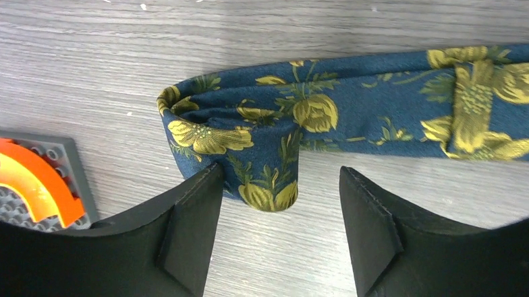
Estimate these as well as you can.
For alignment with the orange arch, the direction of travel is left.
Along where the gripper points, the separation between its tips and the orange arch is 32 mm.
